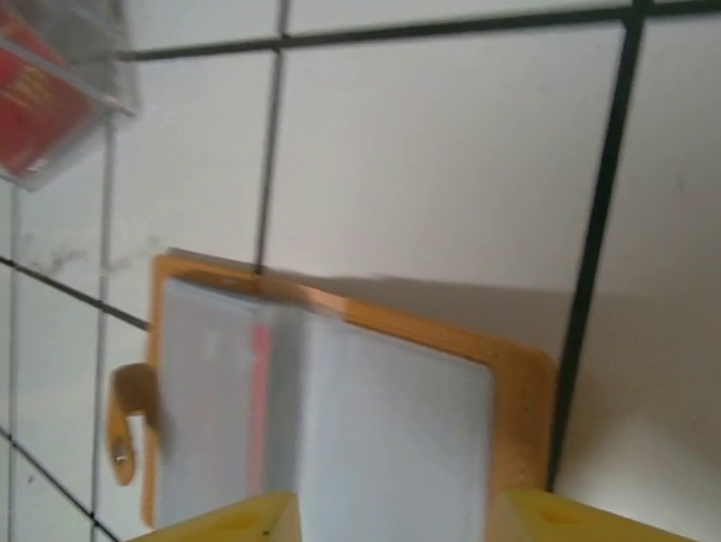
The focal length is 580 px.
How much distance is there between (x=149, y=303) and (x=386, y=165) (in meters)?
0.12

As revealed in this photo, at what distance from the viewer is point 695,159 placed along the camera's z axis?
0.10 m

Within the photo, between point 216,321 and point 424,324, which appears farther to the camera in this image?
point 216,321

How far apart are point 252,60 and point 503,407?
0.413 feet

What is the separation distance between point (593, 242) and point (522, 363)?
1.12 inches

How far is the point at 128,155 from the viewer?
0.23 metres

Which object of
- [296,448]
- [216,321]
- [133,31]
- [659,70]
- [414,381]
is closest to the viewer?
[659,70]

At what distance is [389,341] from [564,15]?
0.08 metres

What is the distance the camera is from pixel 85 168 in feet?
0.83

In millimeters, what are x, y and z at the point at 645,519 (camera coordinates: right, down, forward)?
(54, 47, 104)

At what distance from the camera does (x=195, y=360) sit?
181mm

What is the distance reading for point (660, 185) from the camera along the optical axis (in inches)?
4.06

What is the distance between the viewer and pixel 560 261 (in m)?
0.12

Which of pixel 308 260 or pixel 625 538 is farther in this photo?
pixel 308 260

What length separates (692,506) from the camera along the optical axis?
99mm

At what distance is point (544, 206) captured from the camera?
11.8cm

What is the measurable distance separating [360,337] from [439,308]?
0.86 inches

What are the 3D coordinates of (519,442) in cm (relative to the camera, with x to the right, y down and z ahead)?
(3.3, 3.6, 11.6)

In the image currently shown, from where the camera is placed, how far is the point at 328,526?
0.15 metres

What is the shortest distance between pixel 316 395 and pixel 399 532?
0.131ft

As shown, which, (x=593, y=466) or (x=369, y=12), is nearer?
(x=593, y=466)

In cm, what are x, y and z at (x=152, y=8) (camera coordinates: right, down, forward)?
(-7.5, -9.4, 21.5)

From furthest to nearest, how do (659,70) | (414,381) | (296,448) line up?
(296,448), (414,381), (659,70)
